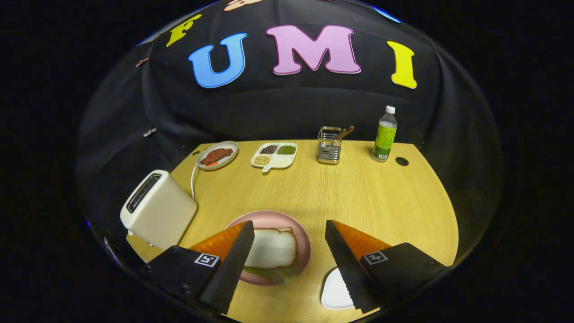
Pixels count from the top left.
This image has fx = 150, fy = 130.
far object the pink plate vs the metal utensil holder	metal utensil holder
the green-labelled bottle depth (inches)	14.6
the metal utensil holder width across (inches)	2.9
the wooden table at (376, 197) depth value (inches)	12.9
